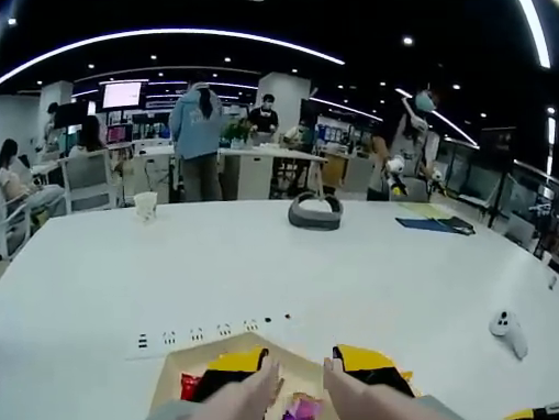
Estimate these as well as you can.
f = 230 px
Between the paper cup @ column 146, row 206 and the white power strip @ column 201, row 333, the greater distance from the camera belongs to the paper cup.
In the real scene, the paper cup @ column 146, row 206 and the beige tray @ column 174, row 368 are separated by 50.1 cm, point to point.
The depth of the beige tray @ column 174, row 368 is 20.3 cm.
The surface at column 322, row 329 sits 32.3 cm from the camera.
The camera sees the surface at column 405, row 327 at a depth of 32.8 cm.
Between the surface at column 350, row 363 and the surface at column 161, row 340, the one that lies farther from the camera is the surface at column 161, row 340.
